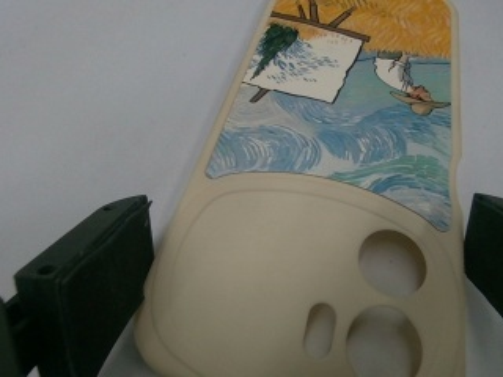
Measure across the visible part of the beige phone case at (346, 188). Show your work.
Physical size ≈ 8.0 cm
Edges: (187, 188), (455, 188)
Apparent size = 455 - 187 = 268 px
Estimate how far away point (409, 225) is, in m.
0.095
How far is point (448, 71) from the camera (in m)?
0.124
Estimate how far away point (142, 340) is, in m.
0.076
